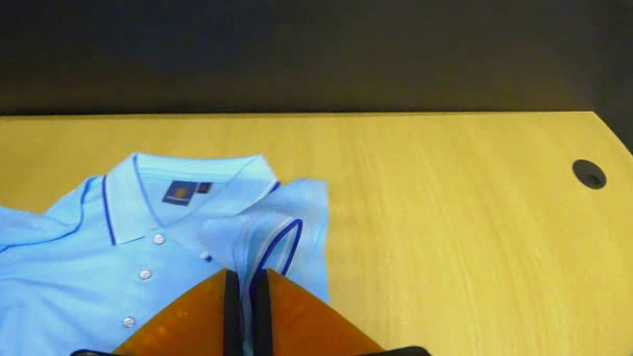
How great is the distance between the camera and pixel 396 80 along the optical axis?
13.40 inches

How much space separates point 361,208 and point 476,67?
8.62 inches

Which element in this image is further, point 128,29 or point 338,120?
point 338,120

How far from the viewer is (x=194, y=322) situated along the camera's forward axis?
9.8cm

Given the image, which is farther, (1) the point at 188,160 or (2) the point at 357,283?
(1) the point at 188,160

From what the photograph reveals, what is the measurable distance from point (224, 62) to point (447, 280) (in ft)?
0.99

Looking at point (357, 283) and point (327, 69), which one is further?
point (327, 69)

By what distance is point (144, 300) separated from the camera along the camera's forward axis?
8.48 inches

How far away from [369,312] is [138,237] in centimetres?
19.9

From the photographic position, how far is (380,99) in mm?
363

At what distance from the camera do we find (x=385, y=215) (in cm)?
26.9

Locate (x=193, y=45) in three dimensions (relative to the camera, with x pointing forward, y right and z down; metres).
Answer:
(0.284, -0.117, -0.145)

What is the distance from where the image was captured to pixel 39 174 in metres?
0.29

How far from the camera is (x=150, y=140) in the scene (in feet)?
1.11

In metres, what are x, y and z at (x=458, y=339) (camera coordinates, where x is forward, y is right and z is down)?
(0.193, 0.104, 0.129)

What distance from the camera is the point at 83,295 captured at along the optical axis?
205mm

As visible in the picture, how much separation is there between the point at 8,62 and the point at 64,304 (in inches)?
13.32

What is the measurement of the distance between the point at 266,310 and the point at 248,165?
22.2 centimetres

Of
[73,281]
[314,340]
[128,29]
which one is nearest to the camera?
[314,340]

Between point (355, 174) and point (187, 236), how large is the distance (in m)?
0.16

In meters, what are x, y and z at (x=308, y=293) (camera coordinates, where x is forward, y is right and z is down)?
(0.126, -0.001, 0.052)

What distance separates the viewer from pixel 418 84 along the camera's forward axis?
34.4cm

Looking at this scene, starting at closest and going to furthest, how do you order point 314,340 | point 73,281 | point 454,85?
1. point 314,340
2. point 73,281
3. point 454,85
